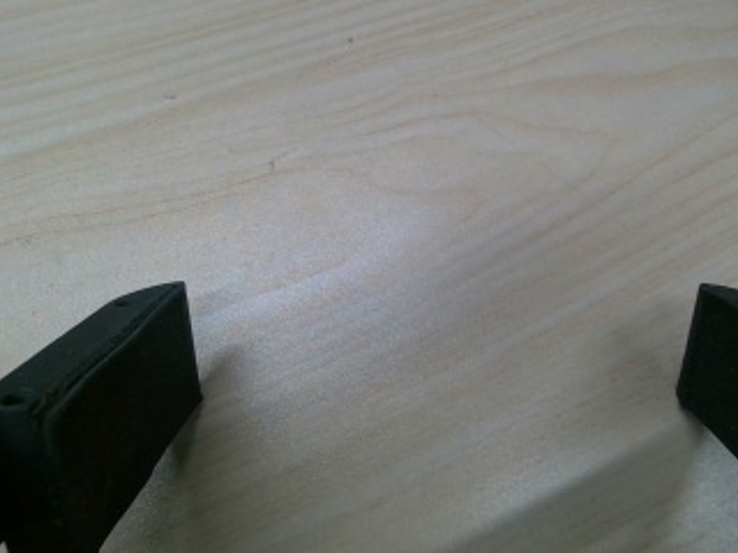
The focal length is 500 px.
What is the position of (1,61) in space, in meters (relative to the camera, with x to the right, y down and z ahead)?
(-0.141, -0.083, 0.198)

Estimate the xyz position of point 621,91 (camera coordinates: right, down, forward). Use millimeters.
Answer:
(98, -72, 188)

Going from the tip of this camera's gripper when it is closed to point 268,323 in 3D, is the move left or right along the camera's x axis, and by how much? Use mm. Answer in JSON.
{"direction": "left", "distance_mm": 44}

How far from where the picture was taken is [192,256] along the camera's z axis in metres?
0.157

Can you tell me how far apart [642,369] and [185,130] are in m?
0.169

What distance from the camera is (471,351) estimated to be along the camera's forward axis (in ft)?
0.458

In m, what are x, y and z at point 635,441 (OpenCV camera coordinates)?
(0.070, 0.043, 0.128)

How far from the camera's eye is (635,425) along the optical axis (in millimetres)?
130

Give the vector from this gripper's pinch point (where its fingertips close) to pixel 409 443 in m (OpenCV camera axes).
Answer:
(-0.004, 0.035, 0.016)

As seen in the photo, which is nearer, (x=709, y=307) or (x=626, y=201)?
(x=709, y=307)

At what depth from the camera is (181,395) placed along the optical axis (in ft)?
0.309

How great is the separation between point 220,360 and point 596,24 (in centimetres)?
19.8

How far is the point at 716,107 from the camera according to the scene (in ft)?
0.602

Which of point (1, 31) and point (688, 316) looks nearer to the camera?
point (688, 316)

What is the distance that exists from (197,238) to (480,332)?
92 millimetres

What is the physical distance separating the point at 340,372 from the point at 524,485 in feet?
0.183

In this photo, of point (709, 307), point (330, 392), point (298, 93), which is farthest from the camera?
point (298, 93)

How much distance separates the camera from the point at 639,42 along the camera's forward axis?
0.200 meters

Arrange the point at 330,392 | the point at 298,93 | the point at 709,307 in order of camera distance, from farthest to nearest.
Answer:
1. the point at 298,93
2. the point at 330,392
3. the point at 709,307

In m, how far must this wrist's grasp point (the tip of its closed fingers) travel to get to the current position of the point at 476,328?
0.035

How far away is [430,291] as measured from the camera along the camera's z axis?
5.89 inches

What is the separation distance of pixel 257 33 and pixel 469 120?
0.096m

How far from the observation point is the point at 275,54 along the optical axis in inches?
7.93

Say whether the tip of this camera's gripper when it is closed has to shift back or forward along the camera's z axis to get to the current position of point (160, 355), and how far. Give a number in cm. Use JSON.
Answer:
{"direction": "back", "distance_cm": 2.7}

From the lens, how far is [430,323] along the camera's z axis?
14.5cm

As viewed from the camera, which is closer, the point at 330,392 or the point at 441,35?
the point at 330,392

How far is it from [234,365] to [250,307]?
0.059ft
